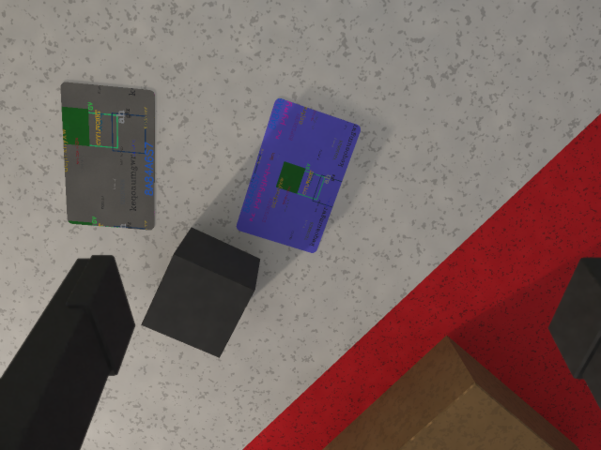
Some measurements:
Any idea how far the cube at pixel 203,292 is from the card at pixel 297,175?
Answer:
3.6in
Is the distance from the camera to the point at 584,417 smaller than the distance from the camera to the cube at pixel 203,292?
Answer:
no
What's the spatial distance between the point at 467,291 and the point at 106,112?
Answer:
10.0in
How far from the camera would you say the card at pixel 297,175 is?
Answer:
11.7in
